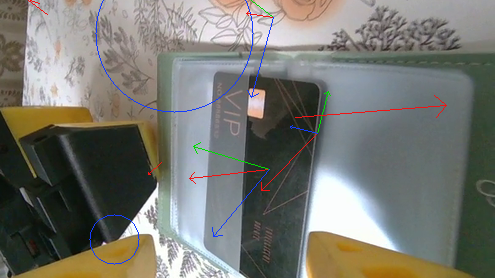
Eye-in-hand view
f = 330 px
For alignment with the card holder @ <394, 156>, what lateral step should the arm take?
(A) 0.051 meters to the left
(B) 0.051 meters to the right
(B)
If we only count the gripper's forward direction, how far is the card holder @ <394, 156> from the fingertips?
0.018 meters
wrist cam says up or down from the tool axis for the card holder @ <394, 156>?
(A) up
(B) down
(A)
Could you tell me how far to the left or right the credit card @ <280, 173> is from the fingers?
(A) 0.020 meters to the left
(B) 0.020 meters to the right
(B)
